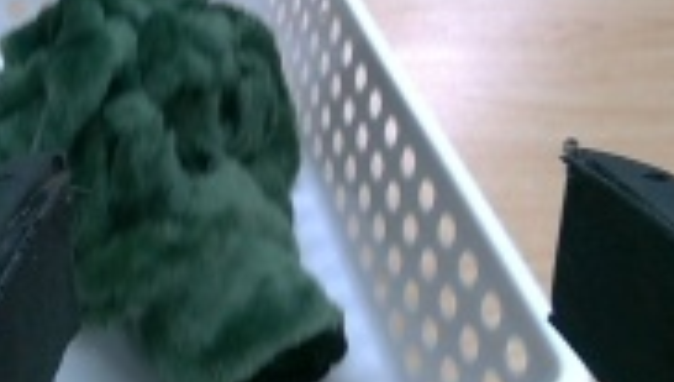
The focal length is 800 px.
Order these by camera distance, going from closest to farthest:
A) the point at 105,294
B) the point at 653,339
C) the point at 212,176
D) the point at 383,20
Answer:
the point at 653,339
the point at 105,294
the point at 212,176
the point at 383,20

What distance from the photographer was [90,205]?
208mm

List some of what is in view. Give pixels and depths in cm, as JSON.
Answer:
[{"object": "green cloth", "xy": [172, 161], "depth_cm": 21.1}]

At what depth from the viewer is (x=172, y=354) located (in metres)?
0.212

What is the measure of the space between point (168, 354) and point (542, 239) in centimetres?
17.6

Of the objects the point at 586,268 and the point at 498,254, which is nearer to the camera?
the point at 586,268

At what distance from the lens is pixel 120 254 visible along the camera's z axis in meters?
0.206

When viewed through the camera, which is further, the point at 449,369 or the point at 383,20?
the point at 383,20

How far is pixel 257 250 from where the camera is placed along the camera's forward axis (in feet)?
0.739

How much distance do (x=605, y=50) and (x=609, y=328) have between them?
0.384 metres

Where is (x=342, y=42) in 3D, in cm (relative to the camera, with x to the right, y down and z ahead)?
(0.1, -5.4, 29.0)

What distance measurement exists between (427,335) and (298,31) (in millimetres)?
142

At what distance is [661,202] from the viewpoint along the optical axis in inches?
3.52

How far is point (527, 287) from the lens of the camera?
0.208m

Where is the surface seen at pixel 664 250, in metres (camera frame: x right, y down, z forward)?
(0.032, 0.006, 0.085)

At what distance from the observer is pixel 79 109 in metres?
0.199

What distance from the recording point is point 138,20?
22.5cm

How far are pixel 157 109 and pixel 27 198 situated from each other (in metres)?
0.137
